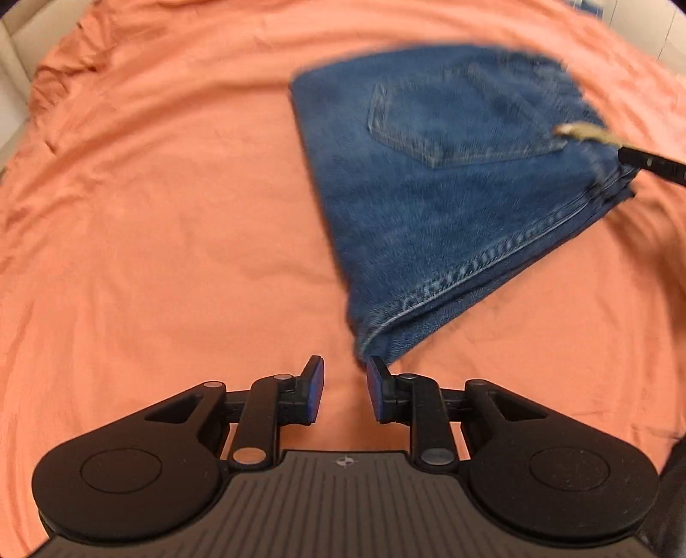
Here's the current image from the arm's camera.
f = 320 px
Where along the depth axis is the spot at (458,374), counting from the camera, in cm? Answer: 16 centimetres.
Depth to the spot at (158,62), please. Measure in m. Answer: 0.39 metres.
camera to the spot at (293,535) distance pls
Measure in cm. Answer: 4 centimetres.
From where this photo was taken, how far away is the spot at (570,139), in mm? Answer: 203 millimetres.
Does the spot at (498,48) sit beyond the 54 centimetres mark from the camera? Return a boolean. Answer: False
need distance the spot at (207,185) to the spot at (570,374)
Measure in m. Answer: 0.31 metres.
